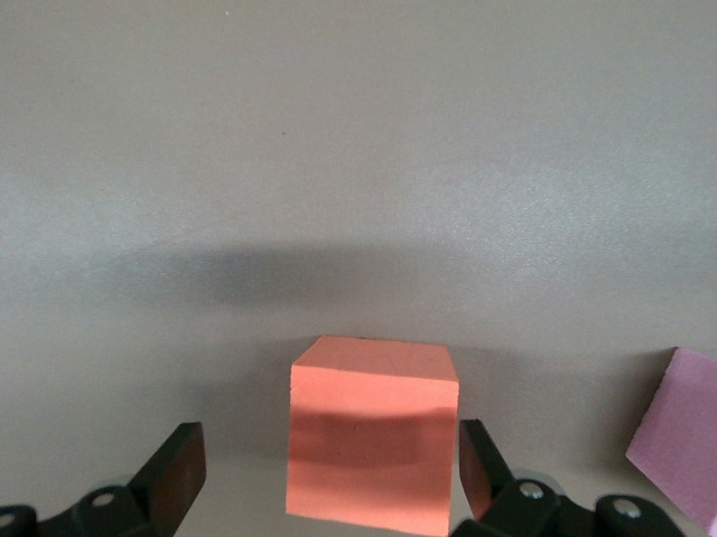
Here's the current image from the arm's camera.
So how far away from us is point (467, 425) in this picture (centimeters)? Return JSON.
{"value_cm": 14.0}

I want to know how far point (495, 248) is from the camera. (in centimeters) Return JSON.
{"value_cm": 20.8}

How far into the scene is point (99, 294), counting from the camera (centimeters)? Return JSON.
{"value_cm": 23.1}

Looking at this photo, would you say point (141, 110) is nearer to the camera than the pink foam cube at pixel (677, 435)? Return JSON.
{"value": false}

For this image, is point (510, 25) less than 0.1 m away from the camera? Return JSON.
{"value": false}

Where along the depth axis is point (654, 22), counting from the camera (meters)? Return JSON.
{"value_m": 0.195}

